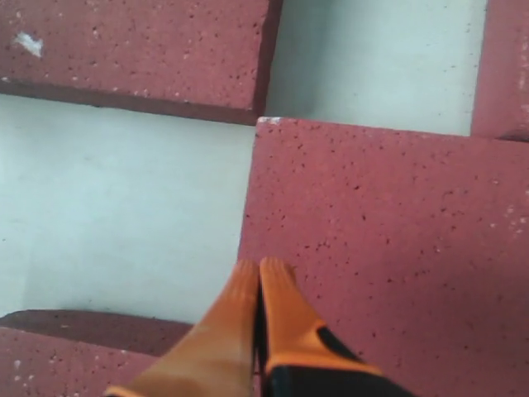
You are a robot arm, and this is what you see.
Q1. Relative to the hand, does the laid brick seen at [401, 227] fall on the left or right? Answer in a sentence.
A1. I'd say right.

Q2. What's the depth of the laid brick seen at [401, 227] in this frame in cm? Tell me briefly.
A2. Close to 18.6cm.

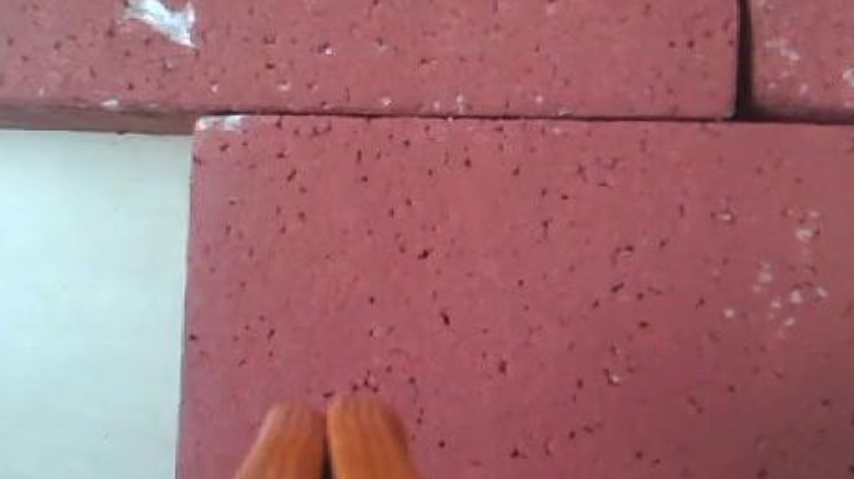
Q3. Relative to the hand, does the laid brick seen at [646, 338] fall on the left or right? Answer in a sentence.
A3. I'd say right.

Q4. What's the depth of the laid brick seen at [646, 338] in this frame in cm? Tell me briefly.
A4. Close to 18.5cm.

